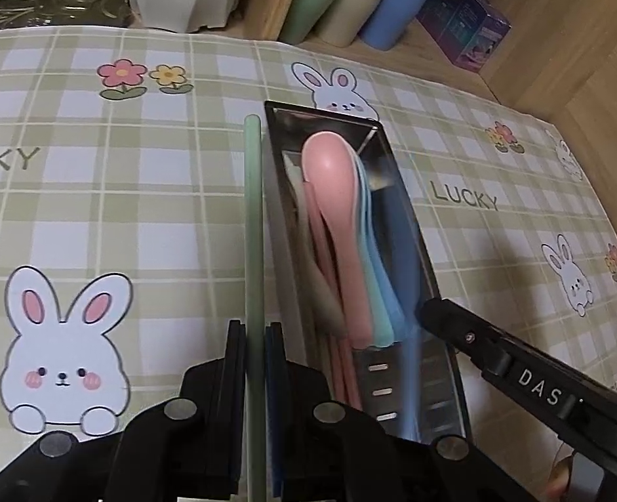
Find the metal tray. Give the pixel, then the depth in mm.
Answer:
[446,383], 218 mm

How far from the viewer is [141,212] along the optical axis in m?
0.234

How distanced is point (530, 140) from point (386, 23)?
268 millimetres

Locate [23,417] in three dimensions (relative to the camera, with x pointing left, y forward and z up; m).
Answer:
(0.138, 0.152, -0.087)

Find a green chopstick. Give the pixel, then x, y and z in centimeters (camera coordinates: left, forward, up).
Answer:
(253, 212), at (2.1, 15.3, 1.5)

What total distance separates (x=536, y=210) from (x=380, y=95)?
0.743 feet

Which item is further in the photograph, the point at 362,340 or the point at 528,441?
the point at 528,441

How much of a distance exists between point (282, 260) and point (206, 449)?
0.161m

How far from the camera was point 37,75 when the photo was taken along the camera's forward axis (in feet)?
0.826

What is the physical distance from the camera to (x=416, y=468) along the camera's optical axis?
0.072 meters

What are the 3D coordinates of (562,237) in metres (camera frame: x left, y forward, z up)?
(-0.311, 0.419, 0.011)

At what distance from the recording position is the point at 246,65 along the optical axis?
1.131ft

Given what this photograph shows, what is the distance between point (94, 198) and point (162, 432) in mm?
198

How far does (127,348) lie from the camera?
193mm

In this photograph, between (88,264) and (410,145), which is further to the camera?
(410,145)

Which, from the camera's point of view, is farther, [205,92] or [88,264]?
[205,92]

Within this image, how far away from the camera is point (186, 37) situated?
33.7 centimetres

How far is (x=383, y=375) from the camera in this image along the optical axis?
24.4cm

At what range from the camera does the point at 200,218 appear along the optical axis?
24.8 cm
